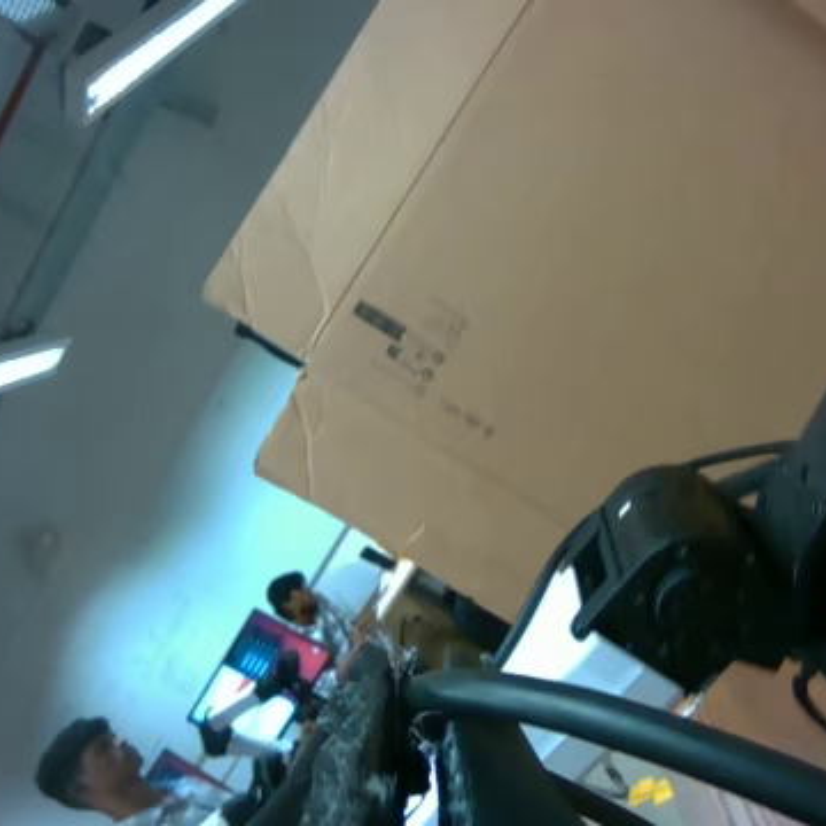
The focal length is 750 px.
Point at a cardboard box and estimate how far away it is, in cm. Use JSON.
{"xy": [425, 47], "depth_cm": 84.7}
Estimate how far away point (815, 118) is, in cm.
85.4
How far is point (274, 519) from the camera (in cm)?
430.1
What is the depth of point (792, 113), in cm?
85.2
